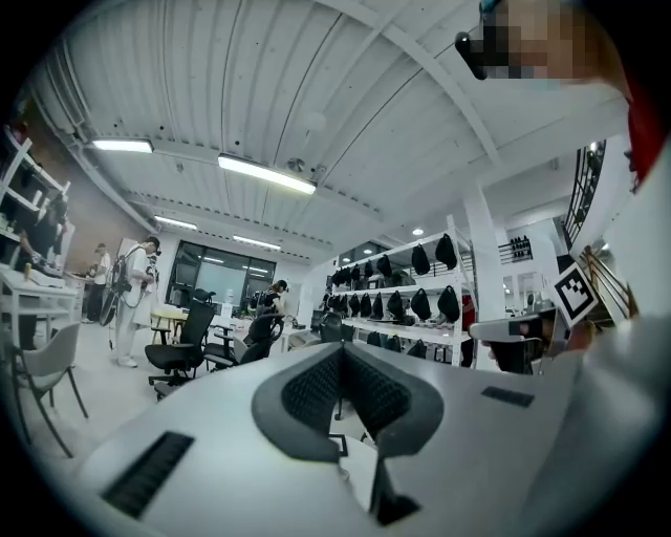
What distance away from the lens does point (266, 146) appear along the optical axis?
4.997 ft

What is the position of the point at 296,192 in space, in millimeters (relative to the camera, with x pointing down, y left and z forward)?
(-1186, 677, 2351)

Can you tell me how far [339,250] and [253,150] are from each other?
2.99m

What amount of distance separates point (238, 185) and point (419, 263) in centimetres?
282.4

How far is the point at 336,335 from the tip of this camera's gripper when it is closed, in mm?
1585

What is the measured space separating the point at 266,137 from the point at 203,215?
8.578 feet

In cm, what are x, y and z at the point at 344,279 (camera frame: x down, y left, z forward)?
(20.0, -9.0, 237.4)

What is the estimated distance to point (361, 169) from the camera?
1.83 metres

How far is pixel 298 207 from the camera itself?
2.74 m

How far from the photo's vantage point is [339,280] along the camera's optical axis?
8.064 ft

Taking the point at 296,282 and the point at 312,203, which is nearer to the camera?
the point at 312,203

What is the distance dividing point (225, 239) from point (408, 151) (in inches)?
193.48

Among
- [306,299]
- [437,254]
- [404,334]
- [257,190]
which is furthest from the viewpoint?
[306,299]

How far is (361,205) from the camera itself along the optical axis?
248.3cm

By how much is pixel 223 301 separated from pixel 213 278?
71.8cm

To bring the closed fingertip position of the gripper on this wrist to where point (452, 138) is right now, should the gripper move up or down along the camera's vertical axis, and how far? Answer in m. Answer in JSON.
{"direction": "up", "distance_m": 1.393}

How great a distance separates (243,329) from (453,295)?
450.2cm

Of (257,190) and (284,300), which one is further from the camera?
(284,300)

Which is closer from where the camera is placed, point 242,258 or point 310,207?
point 310,207

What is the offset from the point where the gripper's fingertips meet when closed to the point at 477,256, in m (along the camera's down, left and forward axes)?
(-0.149, -1.341, 1.132)

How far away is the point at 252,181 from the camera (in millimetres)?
2115

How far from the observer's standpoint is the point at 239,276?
4.14 m

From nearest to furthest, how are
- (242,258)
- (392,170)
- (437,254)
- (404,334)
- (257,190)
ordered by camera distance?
1. (437,254)
2. (404,334)
3. (392,170)
4. (257,190)
5. (242,258)

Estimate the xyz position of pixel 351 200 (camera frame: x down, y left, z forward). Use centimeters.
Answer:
(-104.2, -21.1, 239.6)

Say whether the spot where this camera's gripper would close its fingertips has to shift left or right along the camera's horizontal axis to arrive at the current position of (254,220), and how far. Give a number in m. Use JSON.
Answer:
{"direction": "left", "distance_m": 1.925}

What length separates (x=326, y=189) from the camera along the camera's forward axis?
86.84 inches

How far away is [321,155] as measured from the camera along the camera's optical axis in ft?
5.48
